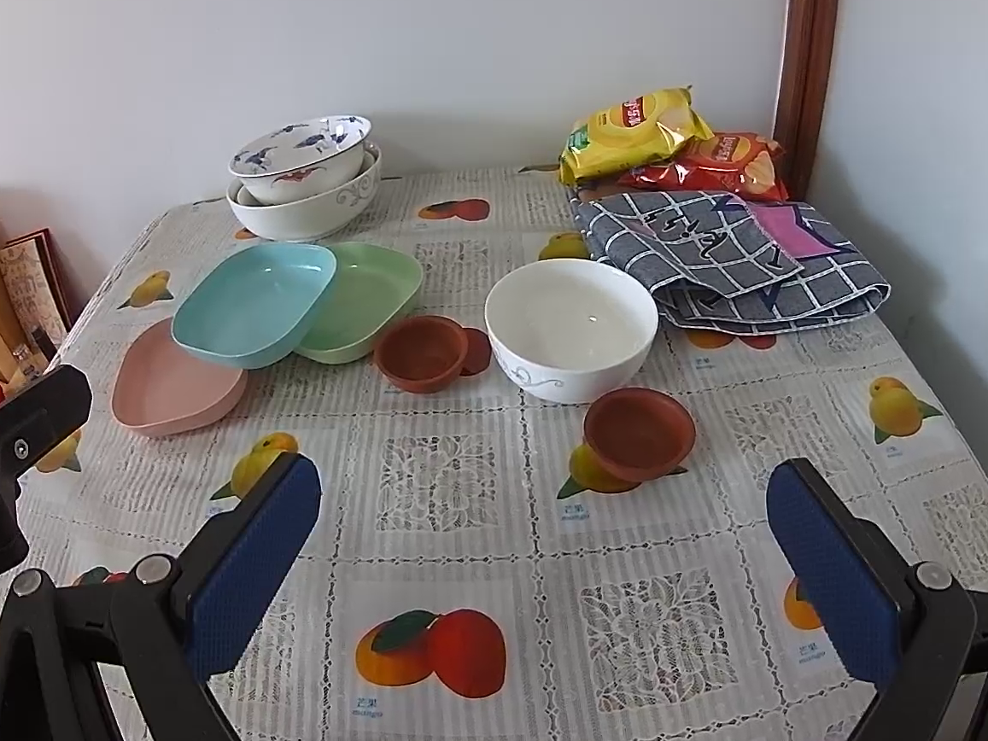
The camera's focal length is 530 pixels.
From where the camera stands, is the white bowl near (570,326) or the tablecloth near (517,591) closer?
The tablecloth
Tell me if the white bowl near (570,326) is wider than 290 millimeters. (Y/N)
N
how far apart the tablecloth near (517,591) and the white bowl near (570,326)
207 millimeters
